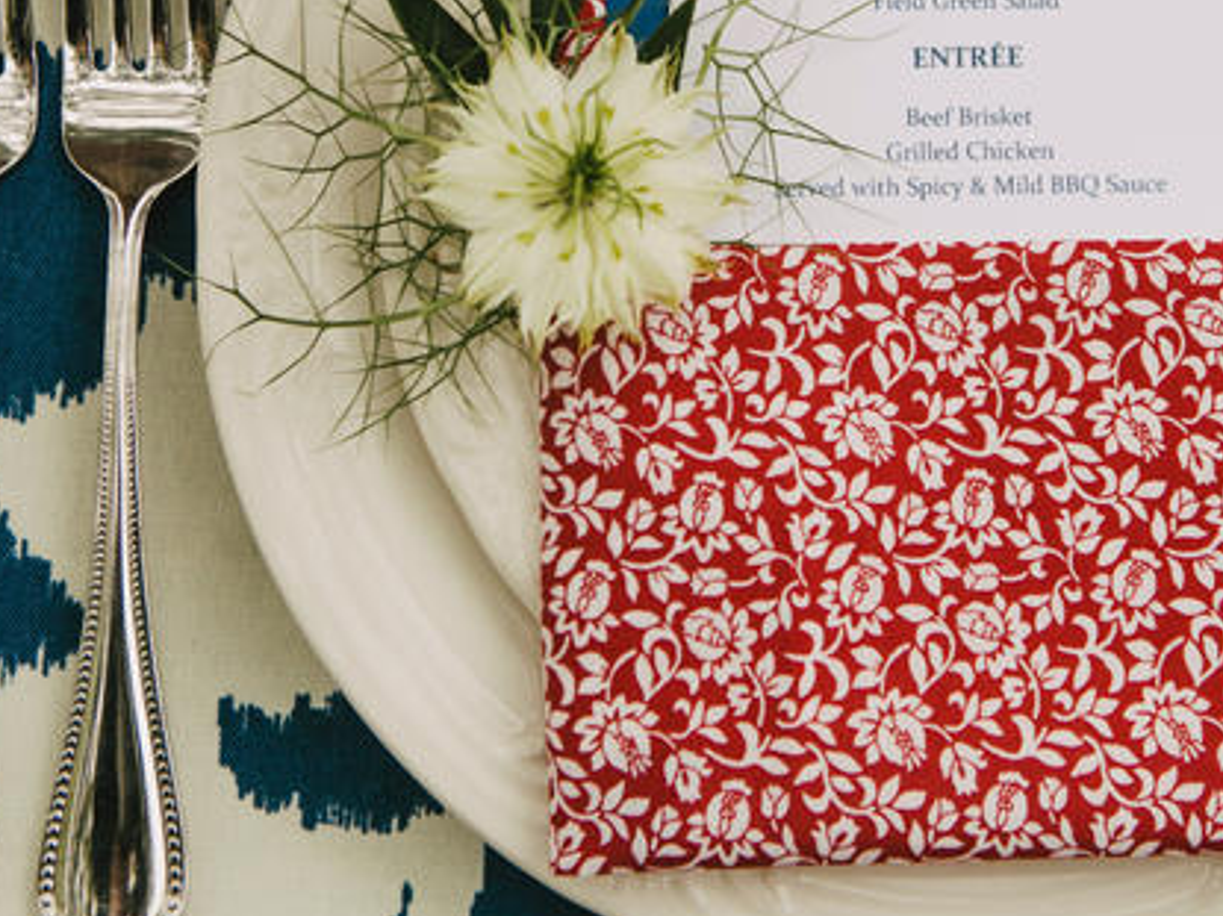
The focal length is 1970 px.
### How wide does the hand have to open to take the white flower? A rough figure will do. Reply in plain English.
The white flower is roughly 47 millimeters across.

### How far are the silver fork at (125, 169) and the white flower at (579, 189) from each other? A rough figure will do. Reply in plain English.
As the crow flies, the silver fork at (125, 169) to the white flower at (579, 189) is 105 millimeters.

### How far does the camera sit from the white flower? A rough figure will do. Reply in plain English.
The range from the camera to the white flower is 306 millimeters.

